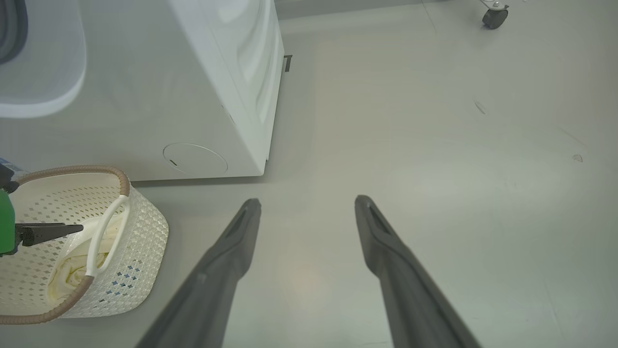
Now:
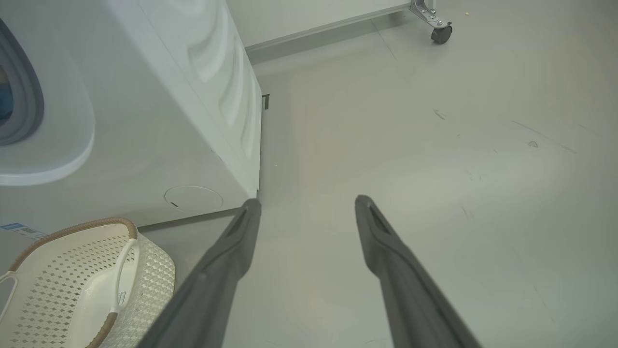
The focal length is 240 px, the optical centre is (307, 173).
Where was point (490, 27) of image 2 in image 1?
[550, 20]
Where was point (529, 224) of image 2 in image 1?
[560, 247]
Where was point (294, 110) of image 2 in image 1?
[317, 77]
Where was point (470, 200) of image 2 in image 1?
[499, 209]
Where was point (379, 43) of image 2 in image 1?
[423, 16]
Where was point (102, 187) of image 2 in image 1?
[96, 131]
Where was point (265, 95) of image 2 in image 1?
[287, 56]
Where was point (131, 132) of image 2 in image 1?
[130, 71]
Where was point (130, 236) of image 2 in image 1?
[121, 191]
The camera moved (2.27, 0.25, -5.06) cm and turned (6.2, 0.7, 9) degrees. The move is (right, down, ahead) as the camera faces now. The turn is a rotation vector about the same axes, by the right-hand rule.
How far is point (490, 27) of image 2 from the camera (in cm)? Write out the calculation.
In image 1: (550, 20)
Lens distortion: too large to triangulate
Depth ~ 76.1 cm
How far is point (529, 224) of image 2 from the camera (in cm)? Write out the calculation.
In image 1: (560, 247)
Lens distortion: too large to triangulate
Depth ~ 40.0 cm
